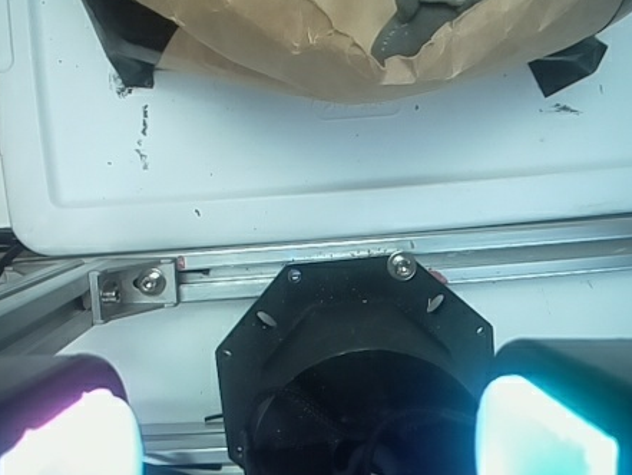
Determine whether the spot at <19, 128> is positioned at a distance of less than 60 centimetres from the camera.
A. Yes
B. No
A
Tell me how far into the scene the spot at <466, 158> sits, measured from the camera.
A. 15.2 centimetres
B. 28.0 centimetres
B
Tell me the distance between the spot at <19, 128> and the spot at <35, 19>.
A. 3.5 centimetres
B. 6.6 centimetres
B
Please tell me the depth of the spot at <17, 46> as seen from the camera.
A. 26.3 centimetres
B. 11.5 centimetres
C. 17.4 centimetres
A
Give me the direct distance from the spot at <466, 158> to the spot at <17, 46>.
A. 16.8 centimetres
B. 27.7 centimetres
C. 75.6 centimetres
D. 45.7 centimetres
B
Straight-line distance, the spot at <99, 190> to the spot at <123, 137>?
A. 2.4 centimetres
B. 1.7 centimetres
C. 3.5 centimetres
C
